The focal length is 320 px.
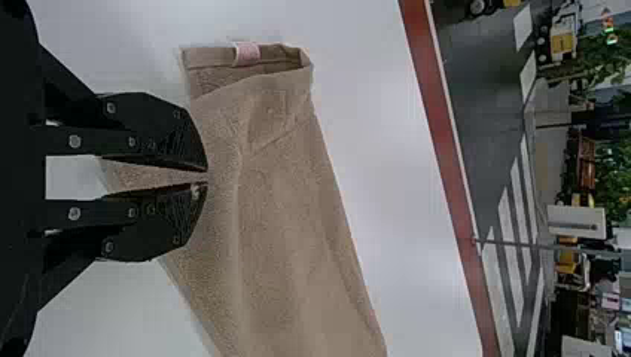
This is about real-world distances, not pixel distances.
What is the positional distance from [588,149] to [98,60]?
45.268 feet

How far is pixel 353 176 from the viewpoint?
0.437 meters

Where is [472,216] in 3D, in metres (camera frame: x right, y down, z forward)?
(1.690, 0.424, 3.461)

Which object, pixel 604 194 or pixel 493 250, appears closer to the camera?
pixel 493 250

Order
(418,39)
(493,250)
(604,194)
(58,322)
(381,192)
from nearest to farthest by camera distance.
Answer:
1. (58,322)
2. (381,192)
3. (418,39)
4. (493,250)
5. (604,194)

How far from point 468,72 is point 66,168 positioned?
3.975 m

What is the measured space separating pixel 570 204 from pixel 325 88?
9830mm

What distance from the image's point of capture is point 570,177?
9.789 metres

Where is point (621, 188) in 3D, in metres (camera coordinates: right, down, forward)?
(8.288, 0.298, 8.663)

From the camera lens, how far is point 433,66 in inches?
109.69

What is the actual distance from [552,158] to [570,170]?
2.371m

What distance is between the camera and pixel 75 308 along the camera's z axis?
0.222 m

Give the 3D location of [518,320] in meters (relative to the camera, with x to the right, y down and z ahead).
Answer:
(3.211, 2.273, 5.050)

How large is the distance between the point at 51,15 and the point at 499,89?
530.1cm

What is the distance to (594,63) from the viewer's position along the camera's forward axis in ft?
22.371

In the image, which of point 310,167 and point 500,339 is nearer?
point 310,167

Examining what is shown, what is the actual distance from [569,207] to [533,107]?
2.298m

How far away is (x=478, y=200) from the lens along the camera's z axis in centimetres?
366.9

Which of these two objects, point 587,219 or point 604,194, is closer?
point 587,219

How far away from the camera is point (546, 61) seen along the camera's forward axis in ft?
23.730

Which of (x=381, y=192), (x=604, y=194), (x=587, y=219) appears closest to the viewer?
(x=381, y=192)

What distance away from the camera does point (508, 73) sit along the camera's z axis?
5.086 metres

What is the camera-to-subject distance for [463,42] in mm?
3453
